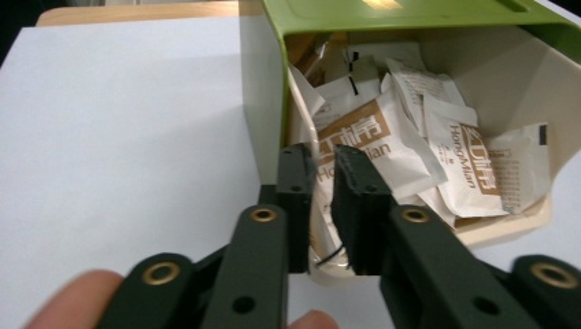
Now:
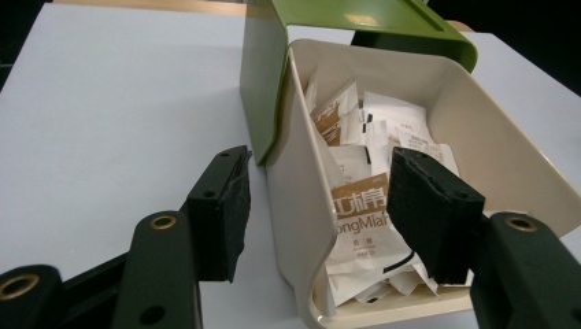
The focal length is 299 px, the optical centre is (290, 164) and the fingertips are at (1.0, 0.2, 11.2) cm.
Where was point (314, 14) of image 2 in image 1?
[325, 11]
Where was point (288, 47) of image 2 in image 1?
[286, 66]
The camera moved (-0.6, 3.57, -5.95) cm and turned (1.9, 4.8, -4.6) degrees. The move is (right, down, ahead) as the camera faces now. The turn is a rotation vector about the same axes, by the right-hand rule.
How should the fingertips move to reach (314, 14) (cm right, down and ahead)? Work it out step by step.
Same point in image 1: (325, 11)
Lens distortion: small
Corrected for the turn = (325, 11) rotated by (-1.9, -4.8, 4.6) degrees = (311, 27)
Shift in y = 27 - 14 = 13 px
Pixels from centre = 27 - 164 = -137 px
Depth = (focal length * move down - pixels from centre * move ahead) / shift = (299 * 3.57 - (-137) * (-5.95)) / 13 = (1067.43 - 815.15) / 13 = 252.28 / 13 = 19.4 cm
Right of the camera = (x - centre x) * depth / focal length = (314 - 290) * 19.4 / 299 = 1.6 cm
Down from the camera = (y - centre y) * depth / focal length = (14 - 164) * 19.4 / 299 = -9.7 cm
From the fingertips = (right, down, depth) - fingertips = (1.6, -9.7, 19.4) - (1.0, 0.2, 11.2) = (0.6, -9.9, 8.2) cm
Between the fingers? no
